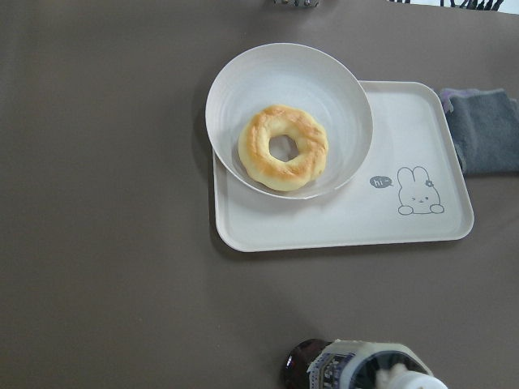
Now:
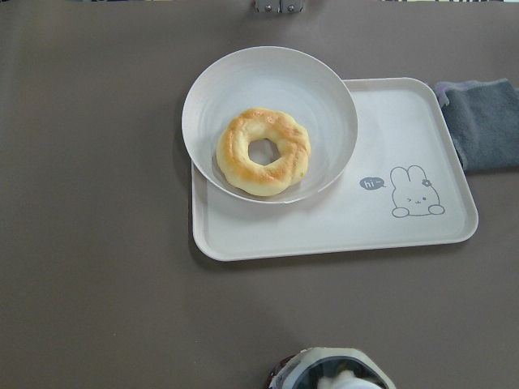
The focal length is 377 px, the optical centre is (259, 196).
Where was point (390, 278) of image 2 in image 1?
[395, 271]
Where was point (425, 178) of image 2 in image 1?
[428, 179]
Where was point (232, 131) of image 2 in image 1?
[255, 127]
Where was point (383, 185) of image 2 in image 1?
[390, 184]
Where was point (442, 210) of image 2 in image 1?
[442, 209]
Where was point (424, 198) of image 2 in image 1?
[426, 198]
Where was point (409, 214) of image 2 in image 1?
[413, 212]
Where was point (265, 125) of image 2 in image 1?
[287, 122]
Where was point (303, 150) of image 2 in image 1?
[322, 149]
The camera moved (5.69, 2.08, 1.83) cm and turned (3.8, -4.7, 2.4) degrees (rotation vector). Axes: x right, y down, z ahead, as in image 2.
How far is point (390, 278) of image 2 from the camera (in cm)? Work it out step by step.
In image 1: (395, 271)
Lens distortion: small
Corrected for the turn = (395, 271) rotated by (-3.8, 4.7, -2.4) degrees = (437, 294)
Parallax in x = 437 - 390 = 47 px
Pixels from centre = 437 - 259 = 178 px
Depth = (focal length × move right - pixels from centre × move ahead) / parallax = (377 × 5.69 - 178 × 1.83) / 47 = (2145.13 - 325.74) / 47 = 1819.39 / 47 = 38.7 cm
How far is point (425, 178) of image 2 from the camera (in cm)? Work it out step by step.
In image 1: (428, 179)
Lens distortion: small
Corrected for the turn = (428, 179) rotated by (-3.8, 4.7, -2.4) degrees = (466, 196)
Parallax in x = 466 - 425 = 41 px
Pixels from centre = 466 - 259 = 207 px
Depth = (focal length × move right - pixels from centre × move ahead) / parallax = (377 × 5.69 - 207 × 1.83) / 41 = (2145.13 - 378.81) / 41 = 1766.32 / 41 = 43.1 cm
